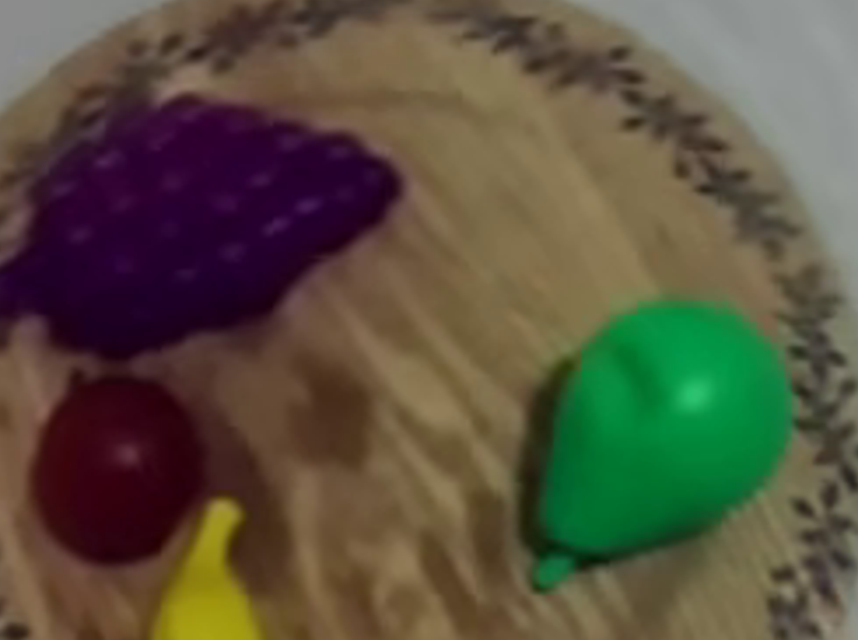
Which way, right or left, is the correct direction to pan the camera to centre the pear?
Right
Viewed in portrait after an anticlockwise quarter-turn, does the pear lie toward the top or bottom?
Top
